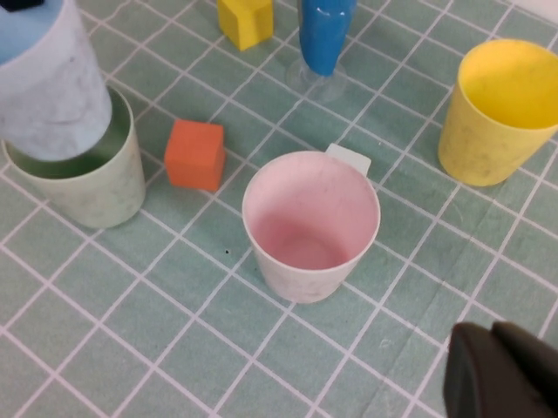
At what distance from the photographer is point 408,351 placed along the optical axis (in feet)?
1.181

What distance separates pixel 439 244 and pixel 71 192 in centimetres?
26.1

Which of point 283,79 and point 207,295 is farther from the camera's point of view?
point 283,79

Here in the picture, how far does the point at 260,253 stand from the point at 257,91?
0.670ft

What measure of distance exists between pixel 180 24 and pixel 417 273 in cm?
30.7

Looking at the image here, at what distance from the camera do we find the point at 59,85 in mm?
262

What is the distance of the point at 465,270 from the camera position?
0.388 m

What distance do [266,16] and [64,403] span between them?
0.345 meters

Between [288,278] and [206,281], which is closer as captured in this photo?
[288,278]

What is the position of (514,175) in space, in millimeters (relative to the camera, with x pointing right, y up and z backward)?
(193, 33, -425)

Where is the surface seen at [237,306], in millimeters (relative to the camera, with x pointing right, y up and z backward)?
(-25, -64, -370)

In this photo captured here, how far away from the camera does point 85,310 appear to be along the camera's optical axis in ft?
1.202

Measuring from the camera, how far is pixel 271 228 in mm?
367

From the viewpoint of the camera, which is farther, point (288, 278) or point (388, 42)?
point (388, 42)

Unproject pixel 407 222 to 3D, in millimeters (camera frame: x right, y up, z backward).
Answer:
(103, -4, -404)

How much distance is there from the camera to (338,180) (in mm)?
334

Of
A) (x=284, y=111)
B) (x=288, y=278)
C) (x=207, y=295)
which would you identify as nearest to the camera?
(x=288, y=278)

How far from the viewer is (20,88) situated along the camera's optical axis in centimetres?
24.9

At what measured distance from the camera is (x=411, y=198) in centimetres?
41.3

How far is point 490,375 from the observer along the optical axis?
8.8cm

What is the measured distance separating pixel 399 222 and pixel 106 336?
227mm

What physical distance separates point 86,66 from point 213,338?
19.0cm

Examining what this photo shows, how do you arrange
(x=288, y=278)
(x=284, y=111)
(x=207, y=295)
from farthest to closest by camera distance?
(x=284, y=111) → (x=207, y=295) → (x=288, y=278)
